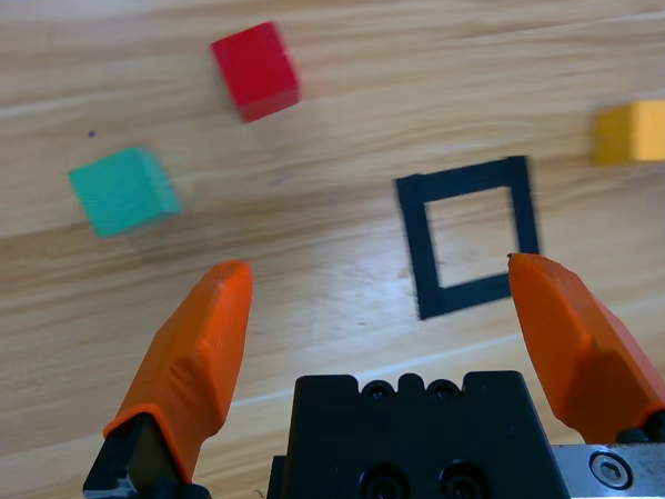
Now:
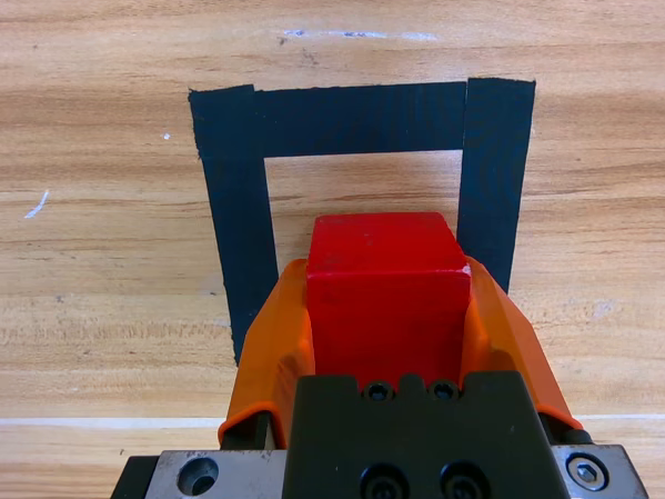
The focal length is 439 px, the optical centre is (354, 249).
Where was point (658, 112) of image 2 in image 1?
[576, 158]
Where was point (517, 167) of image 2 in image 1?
[530, 189]
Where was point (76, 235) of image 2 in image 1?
[338, 257]
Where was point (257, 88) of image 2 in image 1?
[420, 173]
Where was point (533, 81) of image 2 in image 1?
[527, 154]
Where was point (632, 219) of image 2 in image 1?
[582, 204]
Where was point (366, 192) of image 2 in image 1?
[471, 211]
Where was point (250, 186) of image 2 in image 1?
[421, 217]
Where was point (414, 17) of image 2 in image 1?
[479, 138]
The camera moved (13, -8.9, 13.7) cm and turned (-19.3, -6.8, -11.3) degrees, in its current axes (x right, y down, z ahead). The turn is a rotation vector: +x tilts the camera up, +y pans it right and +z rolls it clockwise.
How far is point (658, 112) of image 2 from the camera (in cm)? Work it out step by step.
Same point in image 1: (576, 158)
Lens distortion: small
Without the rotation = (576, 158) rotated by (19.3, 6.8, 11.3) degrees = (714, 36)
Shift in y = 36 - 112 = -76 px
Pixels from centre = 36 - 249 = -213 px
Depth = (focal length * move down - pixels from centre * move ahead) / shift = (439 * (-8.9) - (-213) * 13.7) / (-76) = (-3907.1 - (-2918.1)) / (-76) = -989 / (-76) = 13.0 cm
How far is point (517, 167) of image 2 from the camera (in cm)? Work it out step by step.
Same point in image 1: (530, 189)
Lens distortion: small
Without the rotation = (530, 189) rotated by (19.3, 6.8, 11.3) degrees = (642, 66)
Shift in x = 642 - 517 = 125 px
Pixels from centre = 642 - 354 = 288 px
Depth = (focal length * move right - pixels from centre * move ahead) / shift = (439 * 13 - 288 * 13.7) / 125 = (5707 - 3945.6) / 125 = 1761.4 / 125 = 14.1 cm
